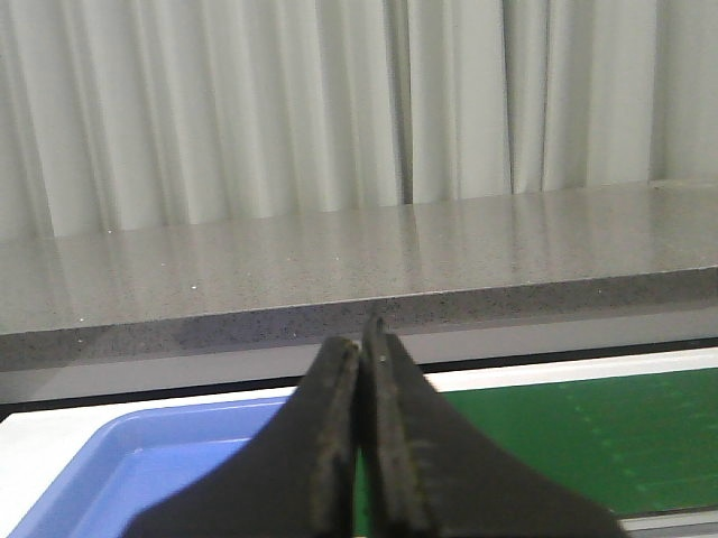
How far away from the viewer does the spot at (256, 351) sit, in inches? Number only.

24.6

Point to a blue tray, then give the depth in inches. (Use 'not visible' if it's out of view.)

(136, 472), 19.5 inches

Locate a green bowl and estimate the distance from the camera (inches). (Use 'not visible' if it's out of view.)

not visible

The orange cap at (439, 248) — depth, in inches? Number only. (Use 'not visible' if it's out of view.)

not visible

